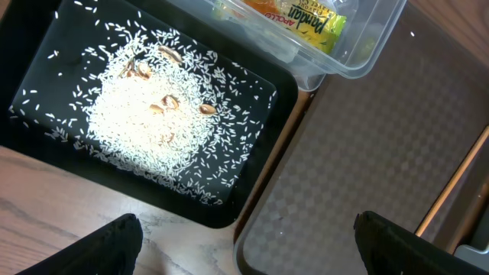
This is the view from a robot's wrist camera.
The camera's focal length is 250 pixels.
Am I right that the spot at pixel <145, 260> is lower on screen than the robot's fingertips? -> Yes
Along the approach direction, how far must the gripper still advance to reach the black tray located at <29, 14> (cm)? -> 18.7 cm
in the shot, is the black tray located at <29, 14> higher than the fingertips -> Yes
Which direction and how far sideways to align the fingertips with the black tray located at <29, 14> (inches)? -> Left by 8.0 in
